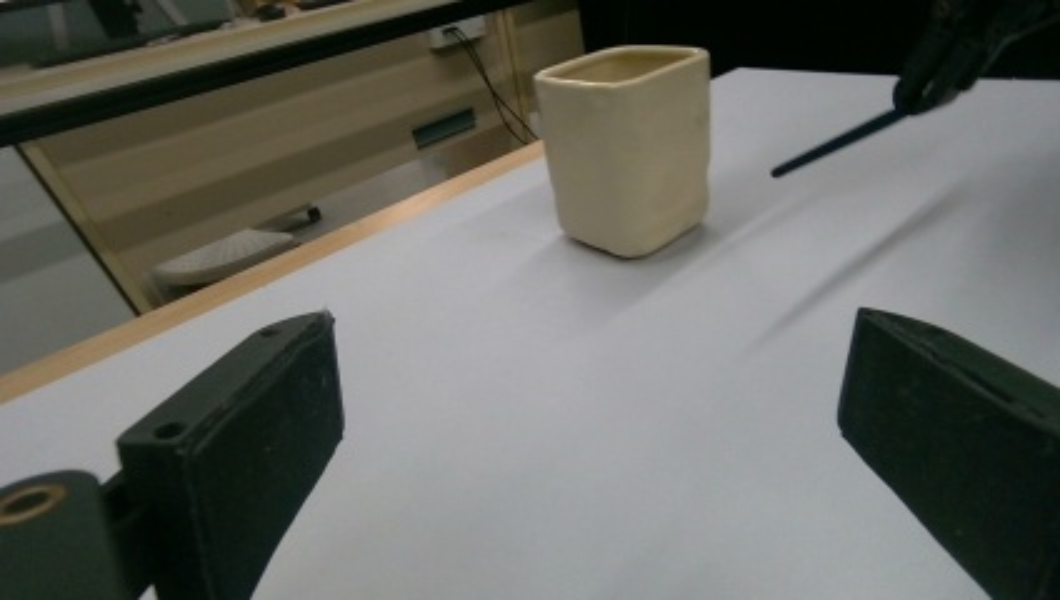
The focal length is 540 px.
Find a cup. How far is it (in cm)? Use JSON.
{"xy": [623, 98], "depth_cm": 27.4}
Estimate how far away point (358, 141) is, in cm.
144.5
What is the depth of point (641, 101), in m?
0.28
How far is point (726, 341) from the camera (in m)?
0.26
